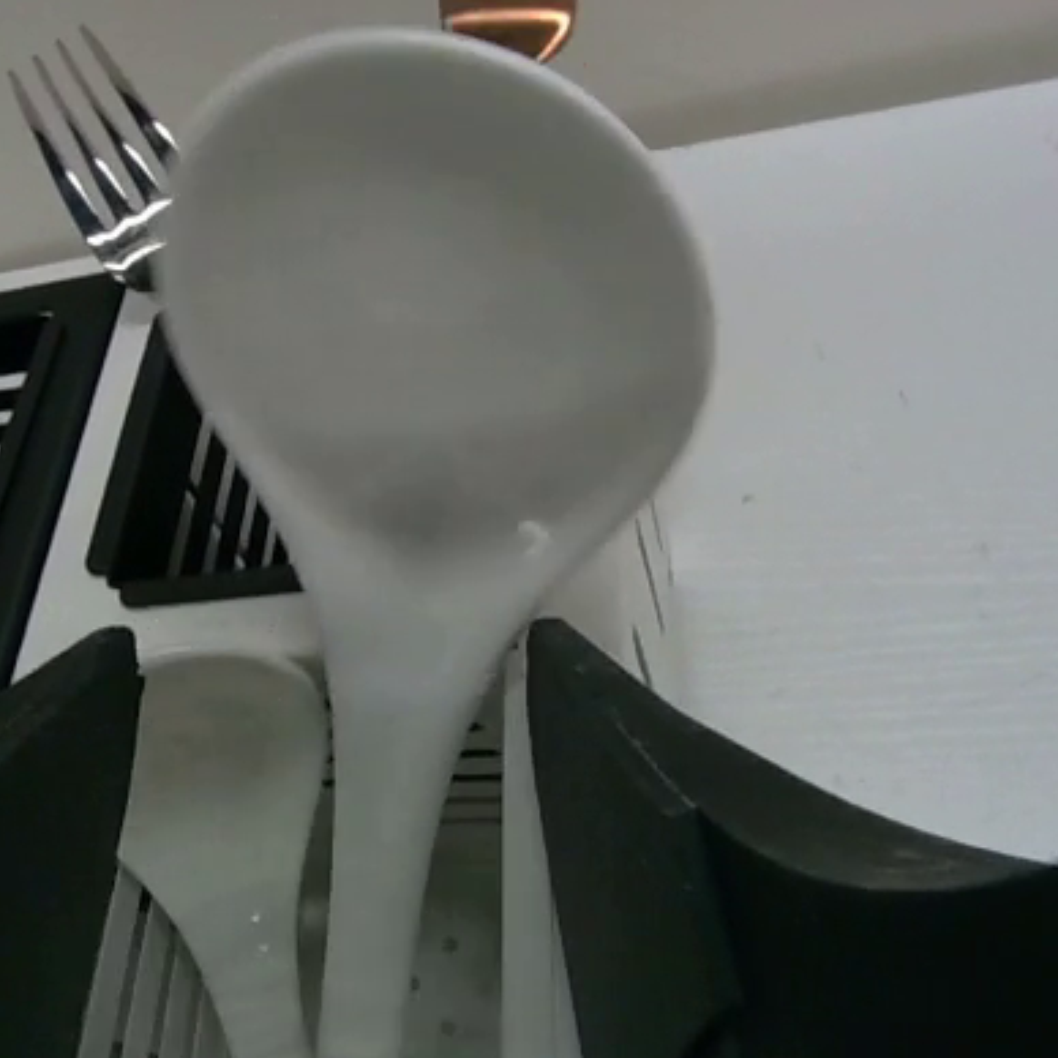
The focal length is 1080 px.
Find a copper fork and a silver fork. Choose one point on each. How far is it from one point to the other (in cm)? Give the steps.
Copper fork: at (519, 6), depth ≈ 19.6 cm
Silver fork: at (121, 233), depth ≈ 22.2 cm
Offset in the image plane ≈ 8.6 cm
Depth offset = 22.2 - 19.6 = 2.6 cm
Distance = √(offset in the image plane² + depth offset²) = √(8.6² + 2.6²) = 9.0 cm
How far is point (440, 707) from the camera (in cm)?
14.3
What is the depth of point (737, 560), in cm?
30.2
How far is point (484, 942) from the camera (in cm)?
24.5
